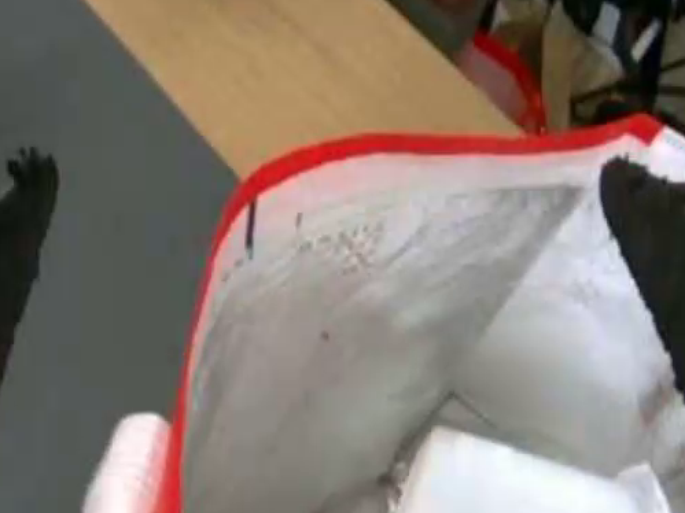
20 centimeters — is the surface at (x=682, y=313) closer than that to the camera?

yep

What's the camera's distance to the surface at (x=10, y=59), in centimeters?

Close to 52 centimeters.

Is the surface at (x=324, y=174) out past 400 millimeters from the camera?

nope

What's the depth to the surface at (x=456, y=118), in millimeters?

Depth: 679 millimeters.

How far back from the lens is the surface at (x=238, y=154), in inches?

Estimated at 22 inches.

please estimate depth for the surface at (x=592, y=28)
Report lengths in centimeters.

Estimated at 197 centimeters.

